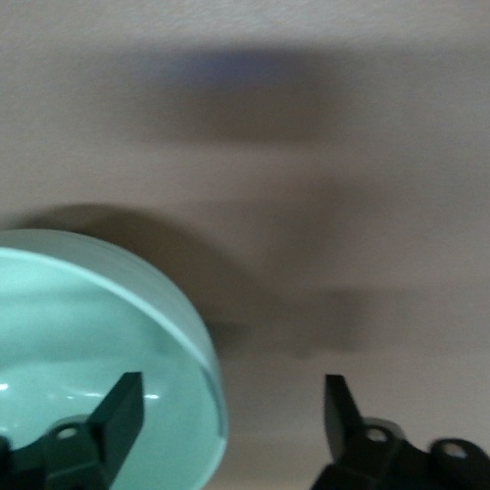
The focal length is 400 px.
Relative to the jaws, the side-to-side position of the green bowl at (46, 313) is 84mm left.
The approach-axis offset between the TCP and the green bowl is 12mm.
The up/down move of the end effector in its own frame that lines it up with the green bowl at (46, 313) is 29mm up.
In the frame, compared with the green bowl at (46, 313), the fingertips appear lower.
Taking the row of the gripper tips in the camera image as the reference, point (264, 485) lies below it.
